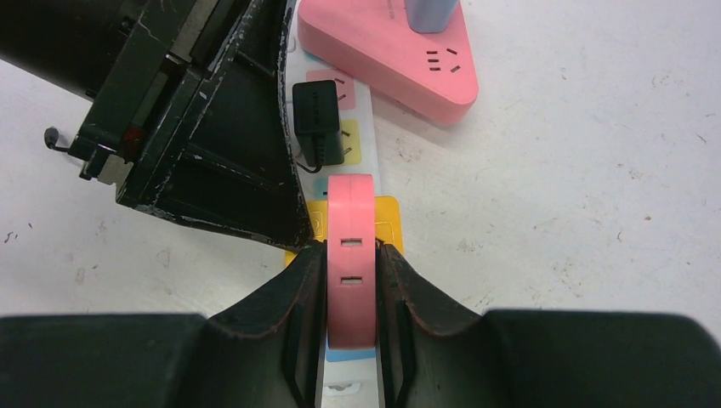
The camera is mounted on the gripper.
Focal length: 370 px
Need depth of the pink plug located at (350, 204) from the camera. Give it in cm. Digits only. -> 12.6
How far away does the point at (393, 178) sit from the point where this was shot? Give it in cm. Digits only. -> 28.5
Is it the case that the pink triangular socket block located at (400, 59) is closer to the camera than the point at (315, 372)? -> No.
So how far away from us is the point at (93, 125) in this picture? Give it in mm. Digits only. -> 104
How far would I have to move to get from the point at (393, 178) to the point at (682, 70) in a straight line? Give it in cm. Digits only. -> 27.3
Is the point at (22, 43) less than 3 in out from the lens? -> No.
